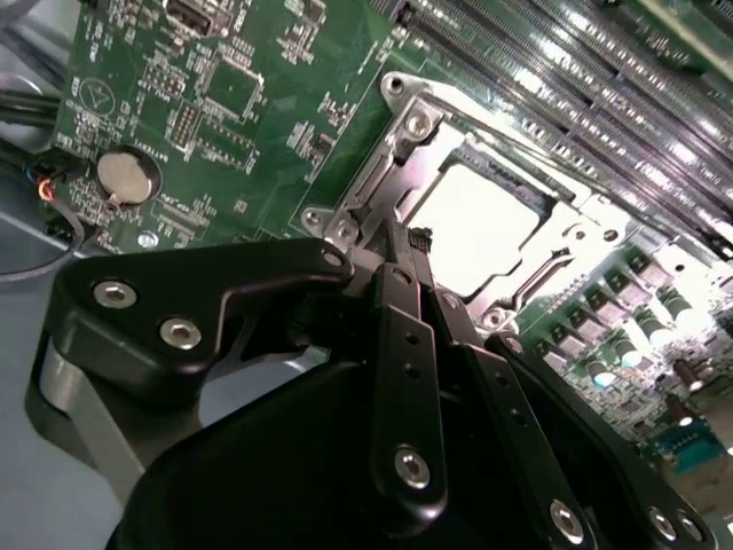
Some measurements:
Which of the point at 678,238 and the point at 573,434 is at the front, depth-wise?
The point at 573,434
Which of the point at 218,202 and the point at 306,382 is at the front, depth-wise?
The point at 306,382
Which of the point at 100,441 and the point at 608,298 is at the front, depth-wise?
The point at 100,441
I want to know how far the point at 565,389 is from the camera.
4.2 inches
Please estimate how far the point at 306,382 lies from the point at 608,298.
5.5 inches
